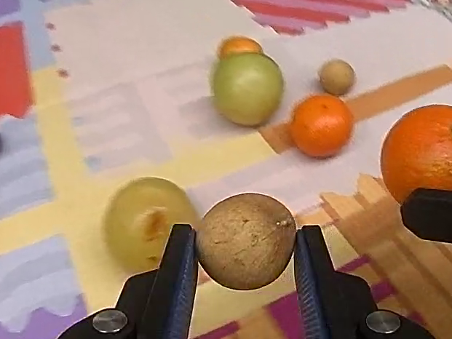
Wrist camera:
How wide does the small brown fruit seen at (248, 233) measure? Report lengths in cm. Reply in plain English.
A grasp on the small brown fruit seen at (248, 233) requires a jaw opening of about 2.6 cm.

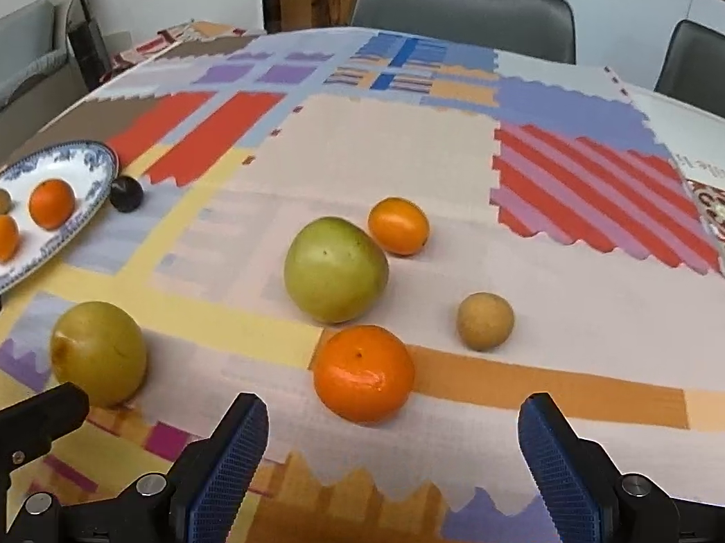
How wide does the small orange seen at (361, 369) measure? Report lengths in cm. Reply in plain English.
A grasp on the small orange seen at (361, 369) requires a jaw opening of about 3.9 cm.

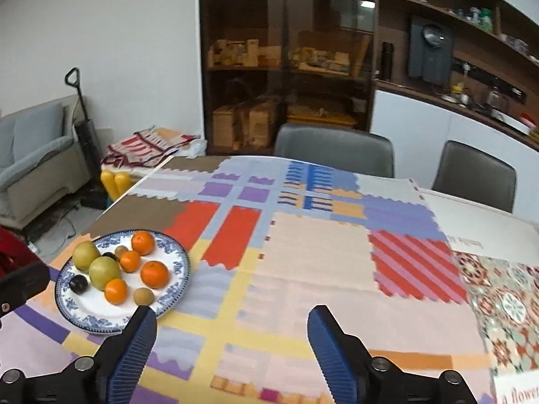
How wide does the orange seen at (155, 275) measure? Report lengths in cm. Reply in plain English.
A grasp on the orange seen at (155, 275) requires a jaw opening of about 4.1 cm.

